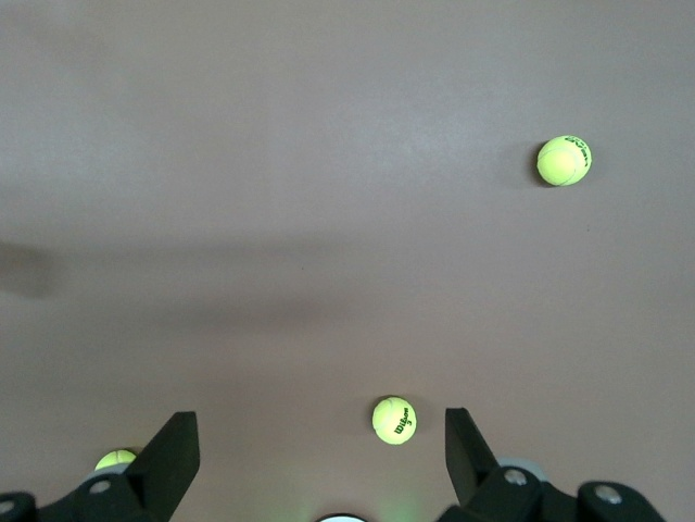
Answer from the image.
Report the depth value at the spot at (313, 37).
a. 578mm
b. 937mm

a. 578mm

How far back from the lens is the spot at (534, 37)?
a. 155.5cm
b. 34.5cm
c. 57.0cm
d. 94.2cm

c. 57.0cm

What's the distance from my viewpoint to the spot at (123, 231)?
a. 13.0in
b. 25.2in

b. 25.2in

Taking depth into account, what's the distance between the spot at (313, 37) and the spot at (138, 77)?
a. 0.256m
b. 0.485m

a. 0.256m

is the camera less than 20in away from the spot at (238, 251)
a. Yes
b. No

b. No

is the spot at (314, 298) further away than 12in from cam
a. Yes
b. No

a. Yes

